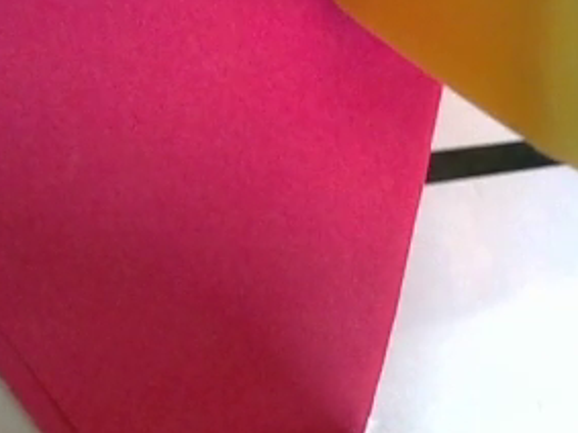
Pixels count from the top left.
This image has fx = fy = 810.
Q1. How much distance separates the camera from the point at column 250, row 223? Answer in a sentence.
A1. Measured from the camera, the point at column 250, row 223 is 0.085 meters away.

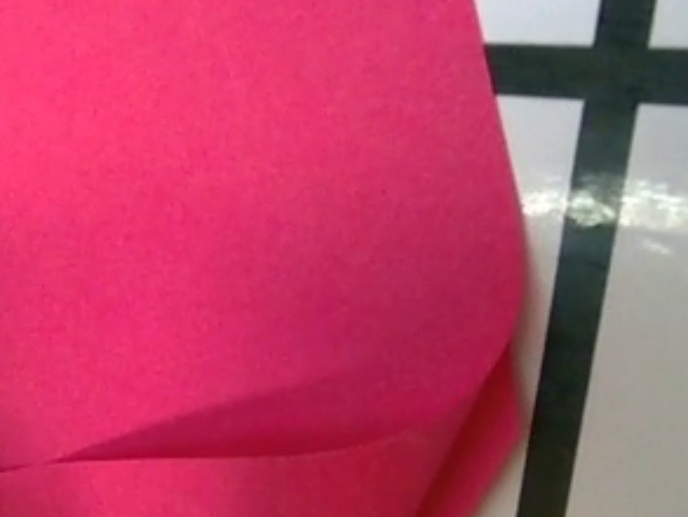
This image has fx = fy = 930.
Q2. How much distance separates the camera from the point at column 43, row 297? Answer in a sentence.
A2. Measured from the camera, the point at column 43, row 297 is 0.105 meters away.

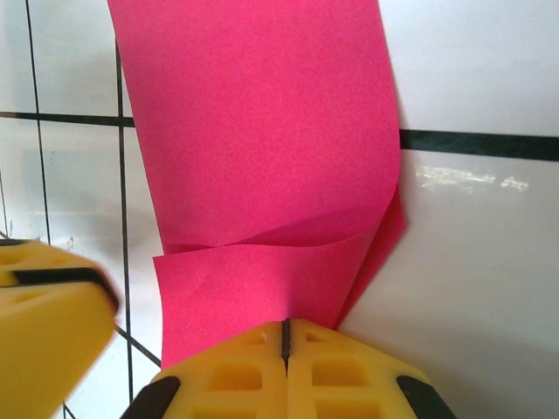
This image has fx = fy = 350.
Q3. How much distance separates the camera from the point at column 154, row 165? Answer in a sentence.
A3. Measured from the camera, the point at column 154, row 165 is 0.127 meters away.

